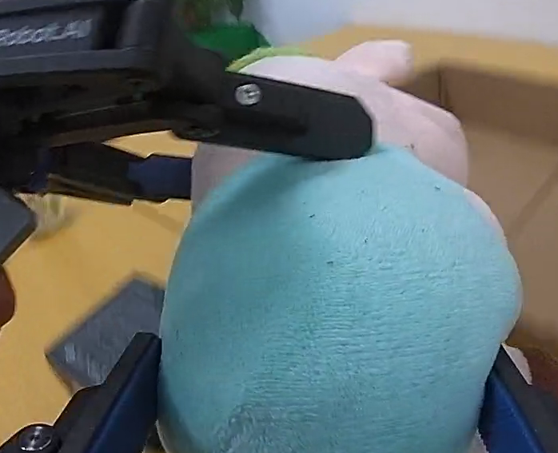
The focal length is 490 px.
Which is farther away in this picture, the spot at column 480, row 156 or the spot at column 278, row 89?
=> The spot at column 480, row 156.
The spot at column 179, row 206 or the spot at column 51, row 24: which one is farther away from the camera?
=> The spot at column 179, row 206.
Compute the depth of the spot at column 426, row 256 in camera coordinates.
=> ~10.0 cm.
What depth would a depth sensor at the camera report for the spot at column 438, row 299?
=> ~9.7 cm.
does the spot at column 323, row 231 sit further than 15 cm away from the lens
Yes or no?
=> No.
